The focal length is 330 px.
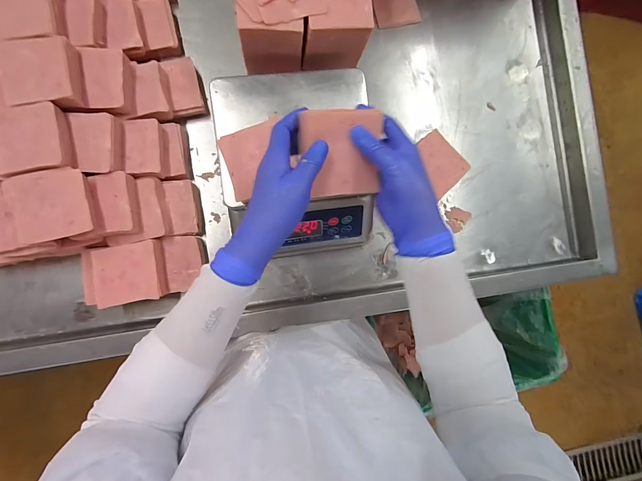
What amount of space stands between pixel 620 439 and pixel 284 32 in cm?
207.9

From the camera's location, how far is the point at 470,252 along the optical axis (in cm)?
62.9

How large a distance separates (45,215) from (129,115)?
0.189m

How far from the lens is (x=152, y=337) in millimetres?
306

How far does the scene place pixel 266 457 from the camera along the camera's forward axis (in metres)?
0.220

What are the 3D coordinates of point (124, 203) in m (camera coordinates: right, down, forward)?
(-0.287, -0.055, 0.466)

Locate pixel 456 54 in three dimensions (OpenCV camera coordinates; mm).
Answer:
(269, -370, 650)

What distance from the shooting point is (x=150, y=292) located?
48.6 centimetres

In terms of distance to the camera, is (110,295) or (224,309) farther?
(110,295)

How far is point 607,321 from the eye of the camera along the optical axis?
1441mm

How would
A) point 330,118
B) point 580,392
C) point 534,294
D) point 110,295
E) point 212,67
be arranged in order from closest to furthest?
point 330,118 → point 110,295 → point 212,67 → point 534,294 → point 580,392

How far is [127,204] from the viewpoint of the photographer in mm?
468

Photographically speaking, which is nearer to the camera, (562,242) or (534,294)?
(562,242)

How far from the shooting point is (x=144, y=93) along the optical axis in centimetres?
51.0

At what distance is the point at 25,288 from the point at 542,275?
871 millimetres

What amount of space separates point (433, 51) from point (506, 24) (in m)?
0.167

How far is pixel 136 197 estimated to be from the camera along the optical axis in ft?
1.607

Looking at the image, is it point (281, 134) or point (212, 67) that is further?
point (212, 67)

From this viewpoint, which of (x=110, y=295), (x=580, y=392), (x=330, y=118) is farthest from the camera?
(x=580, y=392)

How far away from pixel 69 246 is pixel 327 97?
1.452 feet

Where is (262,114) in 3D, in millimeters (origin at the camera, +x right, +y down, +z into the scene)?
(-84, -181, 459)

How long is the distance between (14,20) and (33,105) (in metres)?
0.134

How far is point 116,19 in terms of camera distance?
20.16 inches
